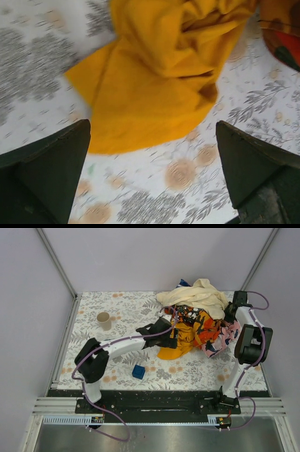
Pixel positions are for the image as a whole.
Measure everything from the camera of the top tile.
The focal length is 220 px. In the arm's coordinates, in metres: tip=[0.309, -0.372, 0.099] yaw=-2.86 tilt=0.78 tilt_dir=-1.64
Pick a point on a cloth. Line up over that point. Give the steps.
Cloth: pixel (159, 67)
Spot straight below the gripper: (133, 109)
Gap right in the image ~ 0.017 m
Gap up in the image ~ 0.039 m
Image right, in the arm's axes = (cos(yaw), sin(yaw)) = (cos(-2.86), sin(-2.86)) = (-0.961, -0.278)
Image up, in the arm's axes = (-sin(yaw), cos(yaw)) = (0.278, -0.961)
Move = gap right * image right + gap up * image up = 0.017 * (-0.961, -0.278) + 0.039 * (0.278, -0.961) = (-0.005, -0.042) m
New position = tip + move = (0.309, -0.372) + (-0.005, -0.042) = (0.304, -0.414) m
Length of the move = sqrt((-0.005)**2 + (-0.042)**2) = 0.042 m
Lined up before the move (within 0.02 m)? 0.042 >= 0.02, so no
